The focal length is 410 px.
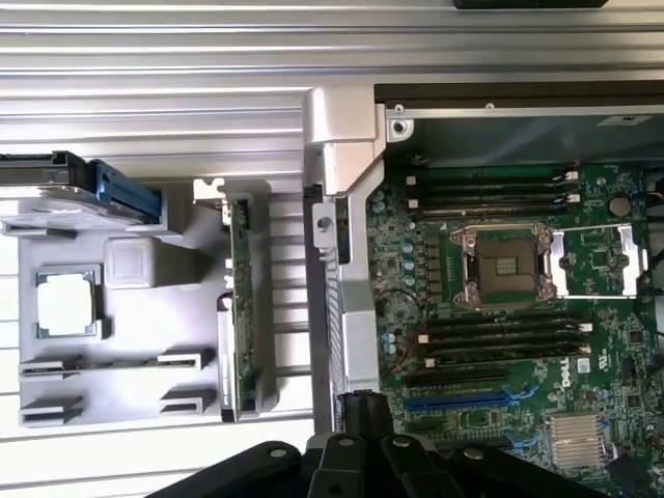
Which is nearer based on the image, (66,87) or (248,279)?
(248,279)

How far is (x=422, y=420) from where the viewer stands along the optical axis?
356 millimetres

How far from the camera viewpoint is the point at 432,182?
14.35 inches

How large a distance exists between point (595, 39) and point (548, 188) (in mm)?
174

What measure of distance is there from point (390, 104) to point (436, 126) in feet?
0.120

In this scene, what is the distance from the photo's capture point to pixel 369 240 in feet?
1.181

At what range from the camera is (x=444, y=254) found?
36.5 cm

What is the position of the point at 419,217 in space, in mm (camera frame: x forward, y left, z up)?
(363, -79, 32)

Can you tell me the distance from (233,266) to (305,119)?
120 millimetres

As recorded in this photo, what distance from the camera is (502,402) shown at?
358mm

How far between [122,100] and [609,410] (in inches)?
20.81

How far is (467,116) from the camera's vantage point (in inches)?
8.57

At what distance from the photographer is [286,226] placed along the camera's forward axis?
37.5 cm

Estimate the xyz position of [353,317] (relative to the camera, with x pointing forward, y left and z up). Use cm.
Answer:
(20.5, -1.1, -3.2)

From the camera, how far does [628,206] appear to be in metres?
0.376

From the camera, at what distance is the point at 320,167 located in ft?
0.762

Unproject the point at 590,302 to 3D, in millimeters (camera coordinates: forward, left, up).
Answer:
(372, -239, -45)

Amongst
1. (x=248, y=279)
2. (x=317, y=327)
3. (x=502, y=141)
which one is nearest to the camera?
(x=502, y=141)

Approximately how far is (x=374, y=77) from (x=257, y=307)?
0.242 metres

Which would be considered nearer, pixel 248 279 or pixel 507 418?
pixel 248 279

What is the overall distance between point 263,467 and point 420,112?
0.604ft

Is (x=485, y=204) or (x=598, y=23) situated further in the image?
(x=598, y=23)

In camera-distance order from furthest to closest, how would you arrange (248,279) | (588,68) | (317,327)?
(588,68) → (317,327) → (248,279)
